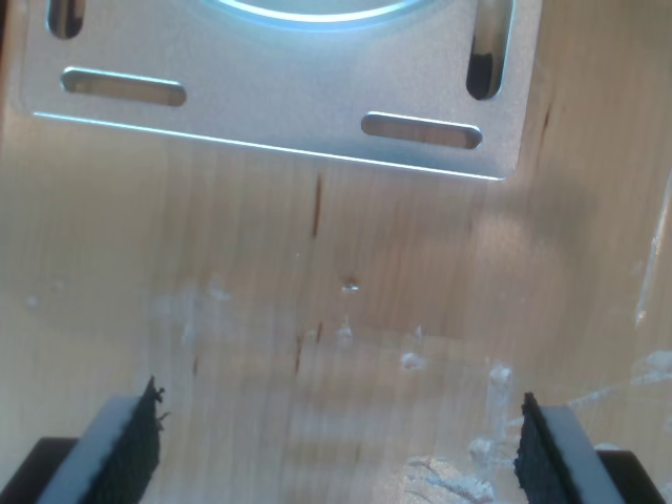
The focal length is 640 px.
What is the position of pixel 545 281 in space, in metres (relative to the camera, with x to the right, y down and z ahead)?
(0.055, 0.009, 0.177)

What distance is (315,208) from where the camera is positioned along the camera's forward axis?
174 mm

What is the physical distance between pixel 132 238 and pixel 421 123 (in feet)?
0.274

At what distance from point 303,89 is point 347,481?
0.108 meters

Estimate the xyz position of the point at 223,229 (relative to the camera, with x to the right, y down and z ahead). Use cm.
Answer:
(-3.3, -0.5, 17.4)

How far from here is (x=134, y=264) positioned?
0.175 metres

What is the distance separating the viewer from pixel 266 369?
0.178 meters

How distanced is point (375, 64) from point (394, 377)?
8.4 centimetres

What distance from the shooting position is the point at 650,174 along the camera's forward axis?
0.573 feet

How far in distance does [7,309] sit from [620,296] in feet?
0.551

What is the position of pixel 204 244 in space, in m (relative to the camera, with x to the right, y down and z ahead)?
(-0.038, -0.001, 0.175)

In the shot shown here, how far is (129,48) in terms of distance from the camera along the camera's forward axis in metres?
0.164

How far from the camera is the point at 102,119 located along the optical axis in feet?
0.546

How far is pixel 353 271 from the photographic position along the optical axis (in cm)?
17.6

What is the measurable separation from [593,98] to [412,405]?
0.097 meters

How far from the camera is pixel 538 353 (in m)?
0.178

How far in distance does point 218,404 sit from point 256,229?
5.0 cm

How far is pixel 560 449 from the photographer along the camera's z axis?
10.5 centimetres
